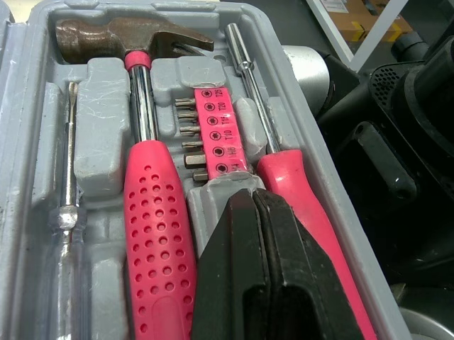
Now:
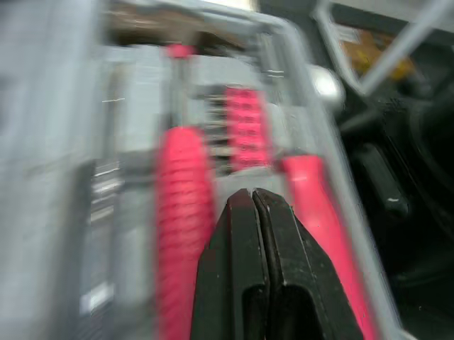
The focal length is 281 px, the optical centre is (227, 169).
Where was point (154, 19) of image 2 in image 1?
[108, 28]
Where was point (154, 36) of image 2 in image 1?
[108, 47]
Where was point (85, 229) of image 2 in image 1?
[49, 269]
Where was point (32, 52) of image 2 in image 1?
out of view
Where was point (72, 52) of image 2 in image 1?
[19, 79]
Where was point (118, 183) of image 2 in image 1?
[82, 212]
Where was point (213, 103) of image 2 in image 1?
[180, 108]
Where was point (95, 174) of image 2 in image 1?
[55, 208]
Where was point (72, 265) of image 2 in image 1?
[35, 314]
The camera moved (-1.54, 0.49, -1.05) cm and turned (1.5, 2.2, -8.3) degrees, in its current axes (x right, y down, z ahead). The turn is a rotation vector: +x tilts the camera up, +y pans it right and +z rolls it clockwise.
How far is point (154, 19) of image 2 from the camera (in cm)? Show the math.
Same point in image 1: (108, 28)
Lens distortion: small
With the camera's turn undone = (108, 28) rotated by (-1.5, -2.2, 8.3) degrees = (118, 19)
Shift in x = 118 - 154 = -36 px
Pixels from centre = 118 - 227 = -109 px
Depth = (focal length * move right - pixels from centre * move ahead) / shift = (281 * (-1.54) - (-109) * (-1.05)) / (-36) = (-432.74 - 114.45) / (-36) = -547.19 / (-36) = 15.2 cm
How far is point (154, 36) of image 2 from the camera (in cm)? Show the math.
Same point in image 1: (108, 47)
Lens distortion: small
With the camera's turn undone = (108, 47) rotated by (-1.5, -2.2, 8.3) degrees = (115, 37)
Shift in x = 115 - 154 = -39 px
Pixels from centre = 115 - 227 = -112 px
Depth = (focal length * move right - pixels from centre * move ahead) / shift = (281 * (-1.54) - (-112) * (-1.05)) / (-39) = (-432.74 - 117.6) / (-39) = -550.34 / (-39) = 14.1 cm
